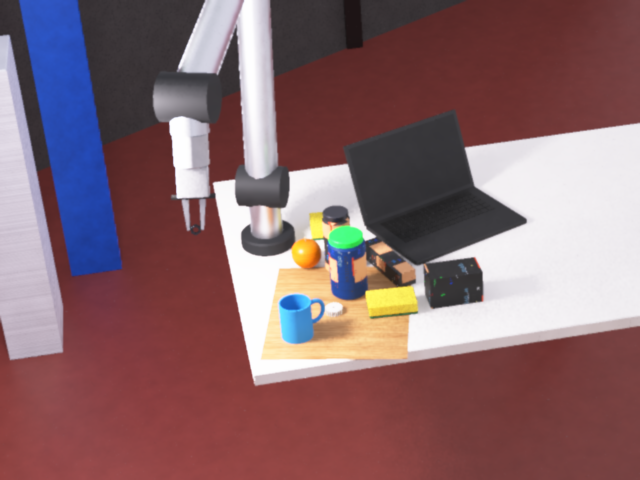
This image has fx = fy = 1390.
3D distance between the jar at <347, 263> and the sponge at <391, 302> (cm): 13
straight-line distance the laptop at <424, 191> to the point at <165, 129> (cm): 256
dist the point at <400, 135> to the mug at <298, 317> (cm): 67
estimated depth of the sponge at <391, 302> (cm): 302
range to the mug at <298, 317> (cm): 293
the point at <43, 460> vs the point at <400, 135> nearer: point at <400, 135>
